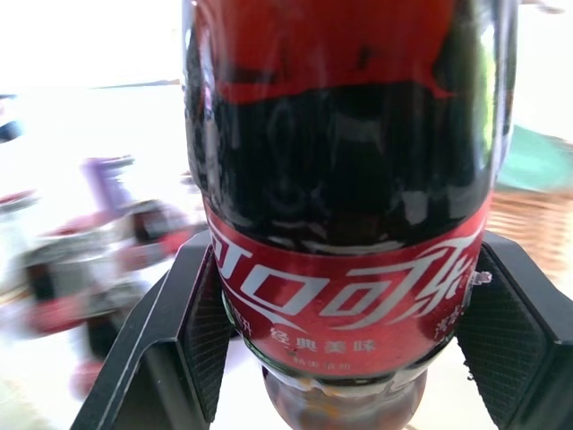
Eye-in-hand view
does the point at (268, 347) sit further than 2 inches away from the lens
Yes.
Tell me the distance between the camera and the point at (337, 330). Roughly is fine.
2 inches or so.
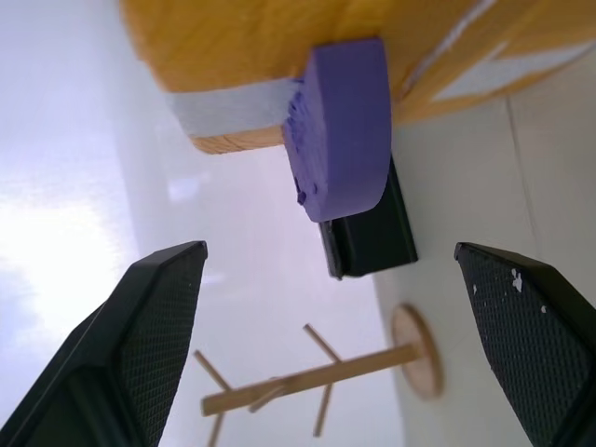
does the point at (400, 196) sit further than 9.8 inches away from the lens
Yes.
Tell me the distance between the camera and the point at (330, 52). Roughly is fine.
3 inches or so.
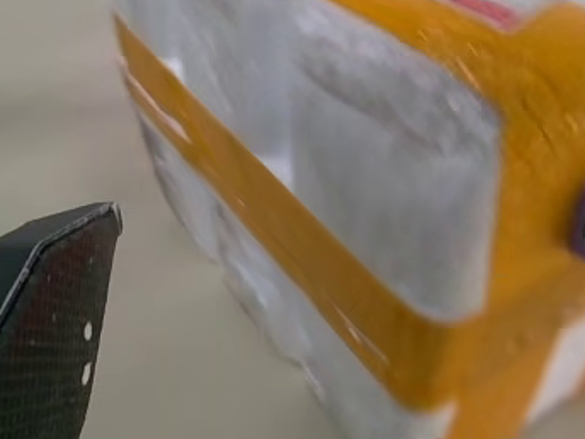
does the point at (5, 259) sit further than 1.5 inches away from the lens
Yes.
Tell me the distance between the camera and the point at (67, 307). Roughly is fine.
3 inches or so.
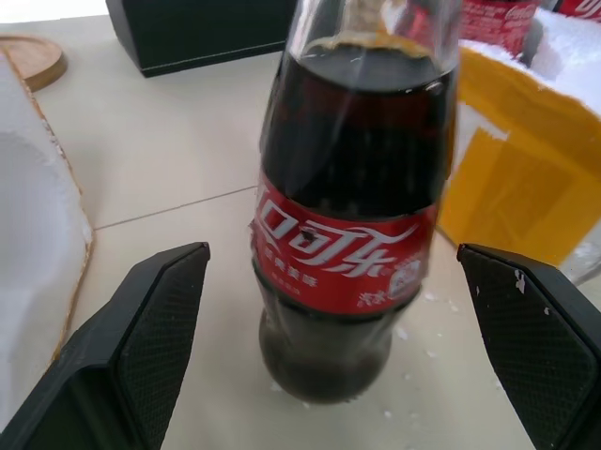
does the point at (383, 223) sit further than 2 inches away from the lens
Yes.
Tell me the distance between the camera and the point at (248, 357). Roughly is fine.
7 inches or so.
